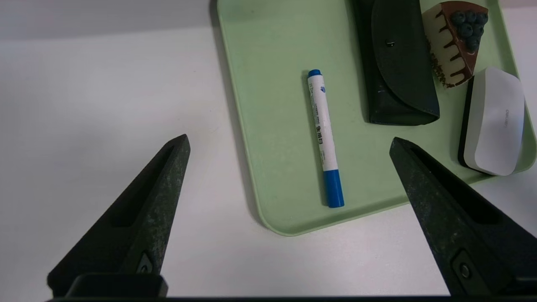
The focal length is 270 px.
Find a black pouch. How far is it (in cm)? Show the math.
Position in the image: (394, 47)
Edges: (363, 65), (430, 56)
Apparent size = √((430 − 363)² + (65 − 56)²) = 68 px
Real size ≈ 7.1 cm
Distance from the camera = focal length × real size / apparent size = 270 × 7.1 / 68 = 28.2 cm
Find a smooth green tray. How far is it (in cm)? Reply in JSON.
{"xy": [290, 37], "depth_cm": 29.7}
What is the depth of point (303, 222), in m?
0.275
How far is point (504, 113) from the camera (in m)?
0.315
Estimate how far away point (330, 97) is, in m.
0.299
